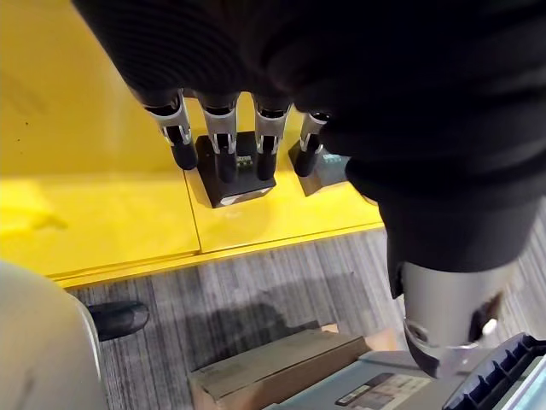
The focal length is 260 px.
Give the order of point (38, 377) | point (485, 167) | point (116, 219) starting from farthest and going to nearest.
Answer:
1. point (116, 219)
2. point (38, 377)
3. point (485, 167)

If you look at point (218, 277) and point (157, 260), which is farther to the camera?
point (218, 277)

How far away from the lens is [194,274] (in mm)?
627

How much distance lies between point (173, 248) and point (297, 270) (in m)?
0.445

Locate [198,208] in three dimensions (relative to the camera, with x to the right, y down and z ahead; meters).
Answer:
(-0.130, -0.006, 0.414)

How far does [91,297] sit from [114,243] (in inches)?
10.32

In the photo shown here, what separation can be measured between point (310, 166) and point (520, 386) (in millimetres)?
283

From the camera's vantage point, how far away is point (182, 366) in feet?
1.821

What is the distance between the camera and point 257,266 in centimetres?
70.6

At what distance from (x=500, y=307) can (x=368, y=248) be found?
0.886m

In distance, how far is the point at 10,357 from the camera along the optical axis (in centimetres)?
14.4

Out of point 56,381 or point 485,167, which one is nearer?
point 485,167

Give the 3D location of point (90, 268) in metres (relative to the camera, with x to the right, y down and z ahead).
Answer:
(-0.247, 0.074, 0.338)

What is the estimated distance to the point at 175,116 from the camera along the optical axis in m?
0.118

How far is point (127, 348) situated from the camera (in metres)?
0.523

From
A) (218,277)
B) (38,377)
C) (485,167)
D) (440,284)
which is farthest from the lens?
(218,277)

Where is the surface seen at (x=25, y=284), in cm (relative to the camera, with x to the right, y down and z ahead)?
(-17.4, 5.0, 17.4)

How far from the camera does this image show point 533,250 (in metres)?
1.362

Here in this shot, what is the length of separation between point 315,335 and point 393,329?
0.361 m

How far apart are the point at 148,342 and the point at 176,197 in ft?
1.150

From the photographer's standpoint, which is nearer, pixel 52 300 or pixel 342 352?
pixel 52 300

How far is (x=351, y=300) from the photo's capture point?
80.7 cm

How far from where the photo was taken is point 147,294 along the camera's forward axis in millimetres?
569
